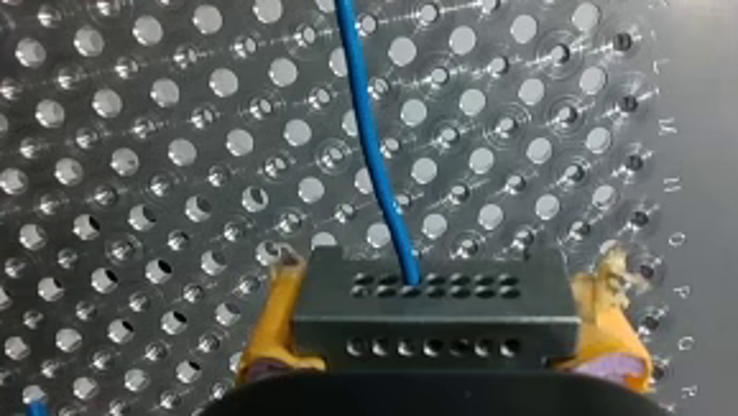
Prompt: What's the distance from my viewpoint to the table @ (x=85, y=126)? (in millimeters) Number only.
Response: 272

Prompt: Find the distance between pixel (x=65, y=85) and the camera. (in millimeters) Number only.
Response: 269

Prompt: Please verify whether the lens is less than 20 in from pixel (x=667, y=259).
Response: yes

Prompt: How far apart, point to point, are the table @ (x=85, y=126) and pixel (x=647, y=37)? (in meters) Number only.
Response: 0.190

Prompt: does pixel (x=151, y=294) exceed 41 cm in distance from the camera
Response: no

